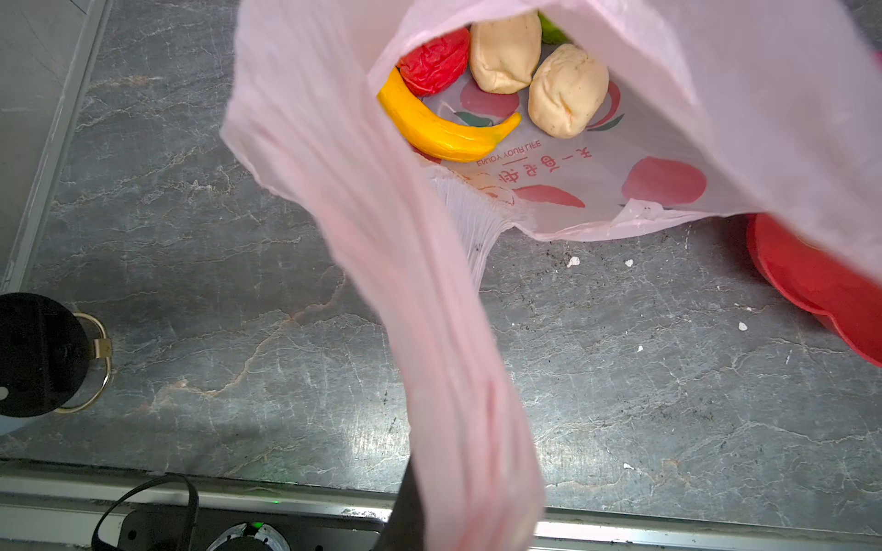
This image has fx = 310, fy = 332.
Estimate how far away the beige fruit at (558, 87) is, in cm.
25.8
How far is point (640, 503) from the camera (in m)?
0.255
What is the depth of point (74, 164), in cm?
29.0
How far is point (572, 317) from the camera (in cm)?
27.7
